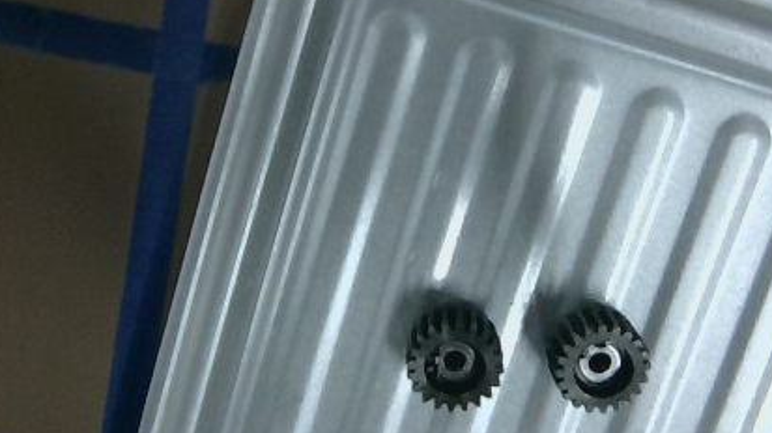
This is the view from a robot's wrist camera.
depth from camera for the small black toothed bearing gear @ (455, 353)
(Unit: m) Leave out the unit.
0.196
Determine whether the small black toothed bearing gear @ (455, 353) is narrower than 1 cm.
Nope
